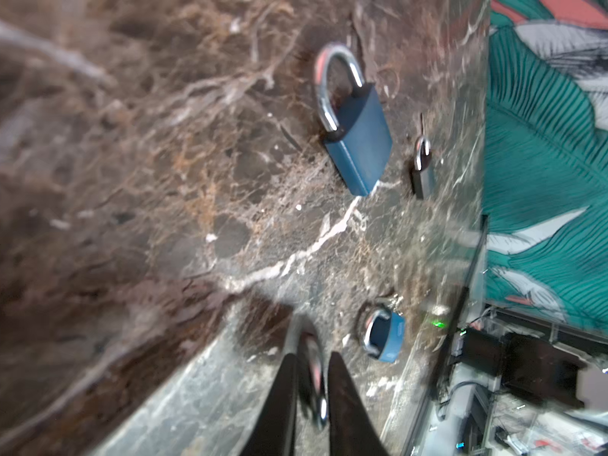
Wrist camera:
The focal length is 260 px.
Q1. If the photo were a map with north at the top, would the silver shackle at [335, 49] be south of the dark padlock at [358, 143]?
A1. No.

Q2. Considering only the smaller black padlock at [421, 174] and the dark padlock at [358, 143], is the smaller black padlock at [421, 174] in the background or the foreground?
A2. The background.

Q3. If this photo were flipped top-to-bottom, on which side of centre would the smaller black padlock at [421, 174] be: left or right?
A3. Right.

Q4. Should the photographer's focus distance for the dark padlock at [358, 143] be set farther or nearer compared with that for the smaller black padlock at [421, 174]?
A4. Nearer.

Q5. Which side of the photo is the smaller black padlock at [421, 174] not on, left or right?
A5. Left.

